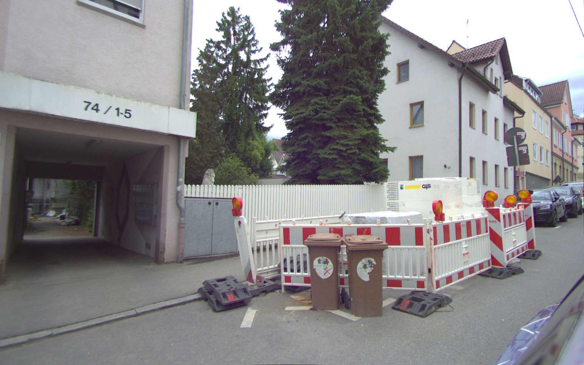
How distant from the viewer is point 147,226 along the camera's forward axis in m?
7.36

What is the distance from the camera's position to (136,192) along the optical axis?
7726 millimetres

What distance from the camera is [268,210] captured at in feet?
25.8

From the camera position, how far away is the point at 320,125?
1121 cm

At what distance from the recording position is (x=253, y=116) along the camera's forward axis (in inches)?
1224

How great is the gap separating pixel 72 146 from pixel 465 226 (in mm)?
8839

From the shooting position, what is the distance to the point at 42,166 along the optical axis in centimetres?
1175

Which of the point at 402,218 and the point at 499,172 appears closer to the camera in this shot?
the point at 402,218

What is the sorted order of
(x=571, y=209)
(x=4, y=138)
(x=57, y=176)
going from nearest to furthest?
(x=4, y=138)
(x=57, y=176)
(x=571, y=209)

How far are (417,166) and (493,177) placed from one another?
491 cm

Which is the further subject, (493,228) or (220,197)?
(220,197)

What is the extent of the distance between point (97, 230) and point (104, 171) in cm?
249

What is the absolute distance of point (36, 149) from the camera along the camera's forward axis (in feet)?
27.5

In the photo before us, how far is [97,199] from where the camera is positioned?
42.5 ft

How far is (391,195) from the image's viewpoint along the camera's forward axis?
6.27m

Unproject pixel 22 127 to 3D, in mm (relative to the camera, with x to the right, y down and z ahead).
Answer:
(-4240, -791, 4818)

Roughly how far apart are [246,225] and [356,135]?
5.24 meters

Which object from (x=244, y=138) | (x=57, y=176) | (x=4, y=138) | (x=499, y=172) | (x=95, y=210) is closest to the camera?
(x=4, y=138)

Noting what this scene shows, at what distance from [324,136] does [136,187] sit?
6461 mm

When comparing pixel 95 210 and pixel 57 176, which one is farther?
pixel 95 210

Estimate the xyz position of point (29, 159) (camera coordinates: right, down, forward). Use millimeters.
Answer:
(-9639, -698, 11274)

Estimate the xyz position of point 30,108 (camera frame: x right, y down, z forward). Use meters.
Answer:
(-3.82, -1.01, 4.48)

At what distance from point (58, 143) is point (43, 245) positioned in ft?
13.6
